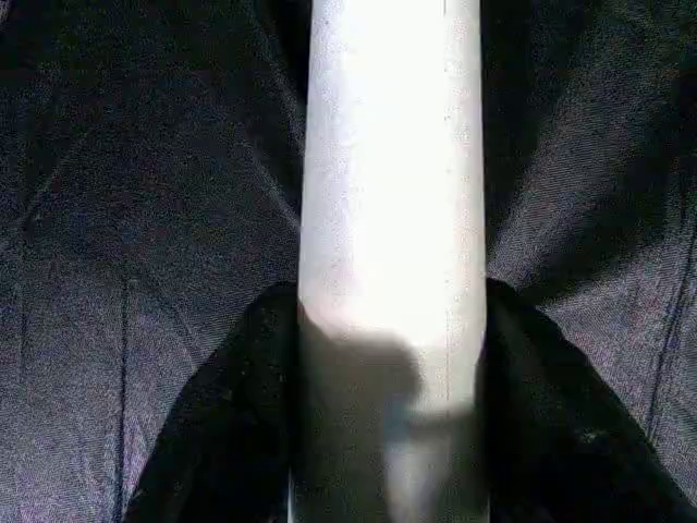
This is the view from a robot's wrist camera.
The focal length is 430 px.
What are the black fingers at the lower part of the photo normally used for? They are normally used to grasp and hold objects.
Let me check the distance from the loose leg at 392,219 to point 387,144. 16mm
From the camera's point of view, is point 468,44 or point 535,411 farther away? Point 468,44
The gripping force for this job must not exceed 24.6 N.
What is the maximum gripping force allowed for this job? The maximum gripping force allowed is 24.6 N.
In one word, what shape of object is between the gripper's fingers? Cylinder
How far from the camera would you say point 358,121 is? 89mm
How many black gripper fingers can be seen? Two fingers
